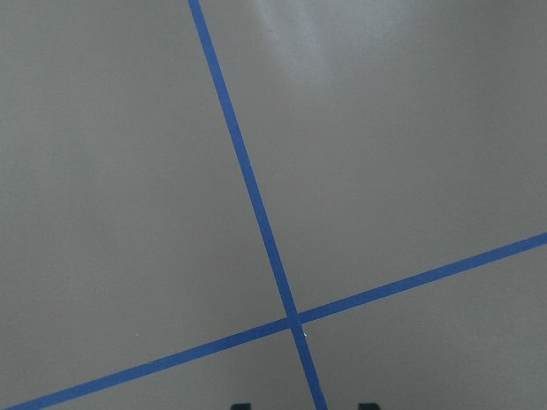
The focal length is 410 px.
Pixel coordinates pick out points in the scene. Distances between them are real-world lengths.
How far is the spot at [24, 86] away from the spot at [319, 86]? ~28.2 centimetres
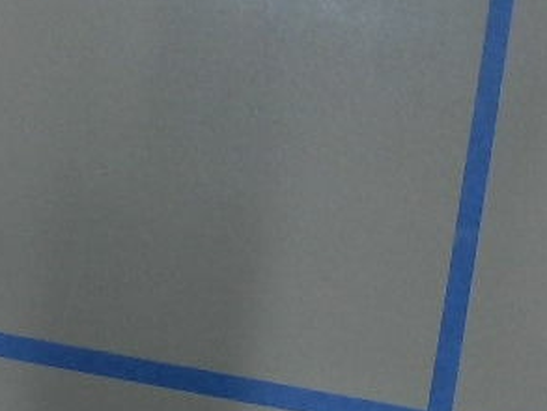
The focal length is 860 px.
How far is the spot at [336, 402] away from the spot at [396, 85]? ~13.6 centimetres
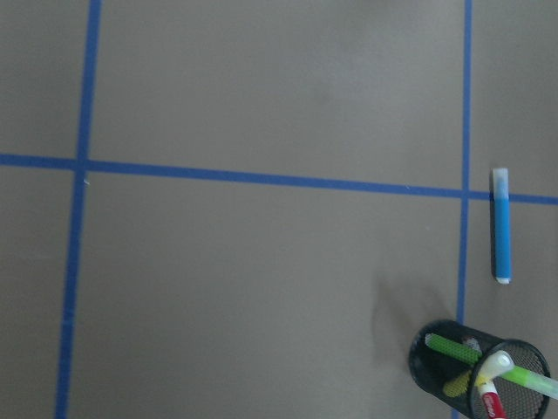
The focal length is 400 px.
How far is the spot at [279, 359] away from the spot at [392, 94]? ~30.1 centimetres
